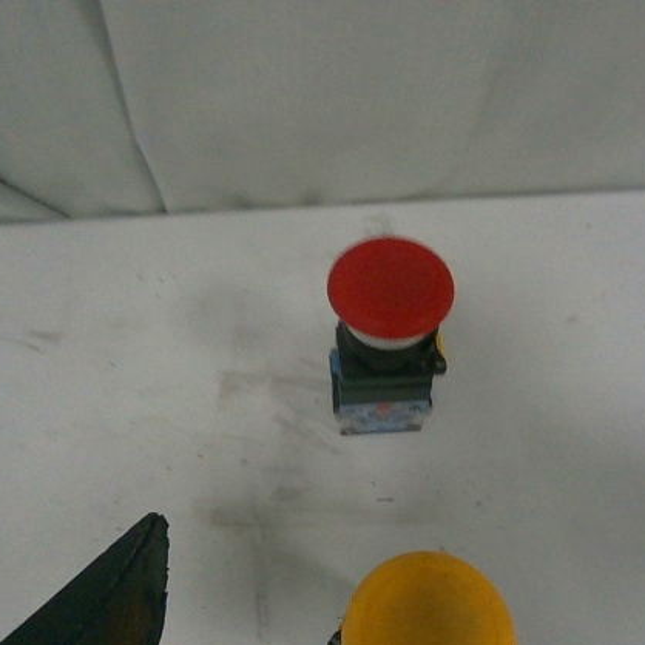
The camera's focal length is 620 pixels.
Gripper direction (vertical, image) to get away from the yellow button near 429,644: up.
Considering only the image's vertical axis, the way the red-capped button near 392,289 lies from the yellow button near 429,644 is up.
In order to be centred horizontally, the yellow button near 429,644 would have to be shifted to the left.
